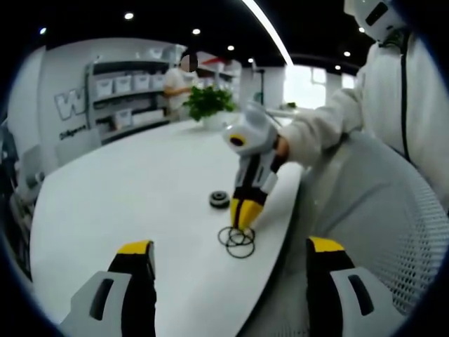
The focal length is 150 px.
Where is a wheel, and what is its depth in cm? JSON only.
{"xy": [219, 200], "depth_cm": 29.1}
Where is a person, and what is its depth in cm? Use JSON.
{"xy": [179, 78], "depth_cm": 139.8}
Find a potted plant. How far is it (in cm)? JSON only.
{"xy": [208, 104], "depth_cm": 85.6}
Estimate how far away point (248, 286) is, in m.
0.149
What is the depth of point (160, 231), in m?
0.230
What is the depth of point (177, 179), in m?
0.392
